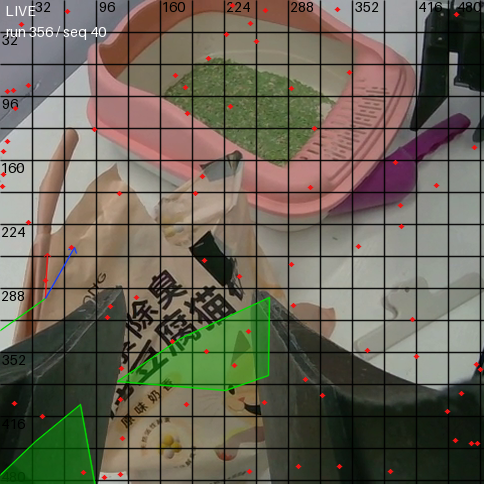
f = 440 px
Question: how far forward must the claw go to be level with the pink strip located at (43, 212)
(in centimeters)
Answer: 8.4 centimetres

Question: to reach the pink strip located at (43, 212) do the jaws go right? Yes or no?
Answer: no

